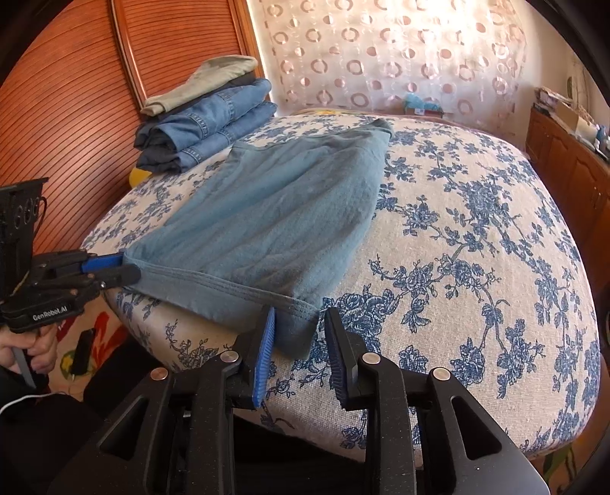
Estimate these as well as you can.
(1) What's the camera's distance to point (357, 102)?
Solution: Approximately 1.736 m
(2) How far does the camera sit from point (453, 187)?
Solution: Approximately 0.202 m
(3) Checking: how far is point (475, 269) from my camera right now?
Solution: Approximately 0.135 m
(4) Work out how far point (268, 197) is from point (253, 310).
Solution: Approximately 0.123 m
(5) Is point (448, 144) more than 0.44 m from where the picture was taken?
Solution: No
(6) Which one is closer to the lens, point (268, 197) or point (253, 310), in this image?
Solution: Point (253, 310)
(7) Point (475, 269) to point (448, 144), how far?
Solution: Approximately 0.241 m
